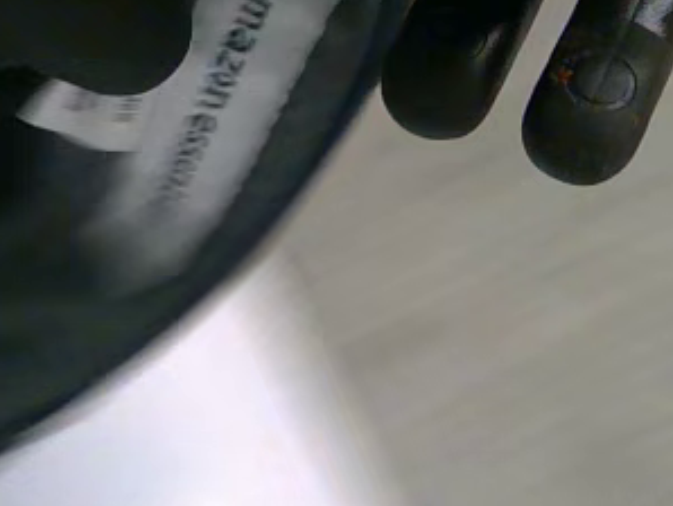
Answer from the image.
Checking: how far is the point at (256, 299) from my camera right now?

around 0.638 m

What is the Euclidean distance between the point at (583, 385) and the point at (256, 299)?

around 0.228 m

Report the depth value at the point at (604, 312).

around 0.554 m

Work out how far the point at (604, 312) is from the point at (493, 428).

around 0.102 m

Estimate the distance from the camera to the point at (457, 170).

around 0.586 m

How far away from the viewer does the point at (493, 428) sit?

around 0.583 m

